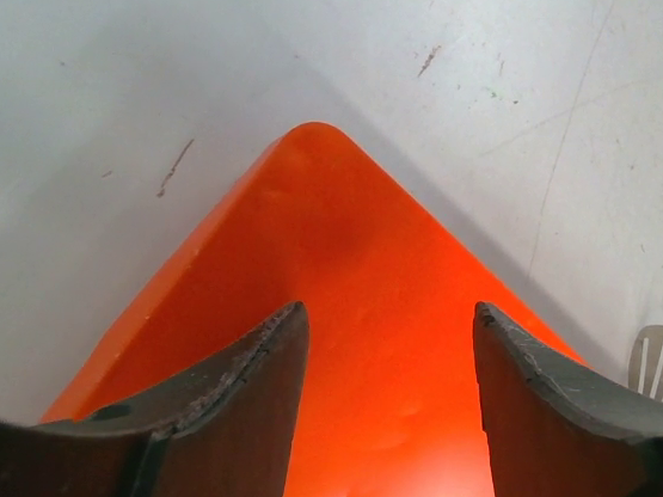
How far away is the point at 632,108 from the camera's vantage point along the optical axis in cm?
35.6

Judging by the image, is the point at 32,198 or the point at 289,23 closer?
the point at 32,198

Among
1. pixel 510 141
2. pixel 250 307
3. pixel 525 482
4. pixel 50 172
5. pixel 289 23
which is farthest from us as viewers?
pixel 510 141

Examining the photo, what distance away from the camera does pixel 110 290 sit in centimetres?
18.7

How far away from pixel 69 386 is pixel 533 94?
27.8cm

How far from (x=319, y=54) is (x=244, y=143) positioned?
0.181 feet

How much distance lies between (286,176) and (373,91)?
10.5 cm

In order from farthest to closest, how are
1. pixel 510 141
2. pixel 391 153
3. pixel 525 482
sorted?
pixel 510 141, pixel 391 153, pixel 525 482

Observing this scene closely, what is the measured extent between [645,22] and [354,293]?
355 millimetres

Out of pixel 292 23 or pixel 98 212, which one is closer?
pixel 98 212

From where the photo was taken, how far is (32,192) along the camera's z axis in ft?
0.578

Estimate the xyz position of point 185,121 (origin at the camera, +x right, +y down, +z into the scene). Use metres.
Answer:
(-0.054, -0.048, 0.200)

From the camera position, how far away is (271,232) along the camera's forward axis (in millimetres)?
157

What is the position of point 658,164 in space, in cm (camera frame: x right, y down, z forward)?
(25.6, -6.6, 37.3)

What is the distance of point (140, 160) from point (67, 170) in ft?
0.075

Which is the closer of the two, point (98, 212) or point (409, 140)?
point (98, 212)

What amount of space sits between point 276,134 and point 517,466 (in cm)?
16.4

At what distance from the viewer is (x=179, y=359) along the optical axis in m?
0.149

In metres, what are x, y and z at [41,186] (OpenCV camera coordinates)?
(-0.093, -0.020, 0.177)

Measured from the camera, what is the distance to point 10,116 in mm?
174

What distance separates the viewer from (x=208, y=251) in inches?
5.88

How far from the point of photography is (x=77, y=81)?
183mm

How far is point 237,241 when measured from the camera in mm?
153
